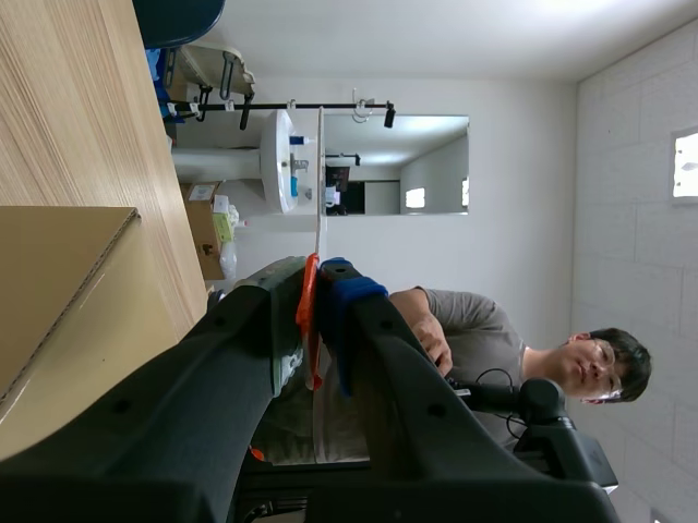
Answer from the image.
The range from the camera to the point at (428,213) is 262 centimetres.
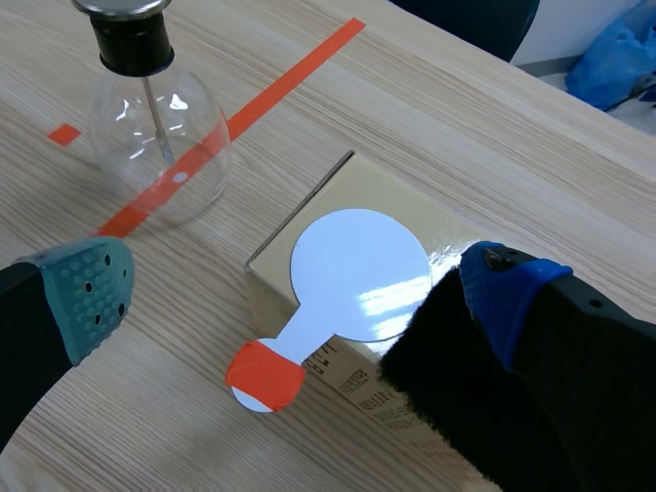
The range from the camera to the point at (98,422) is 24 centimetres.
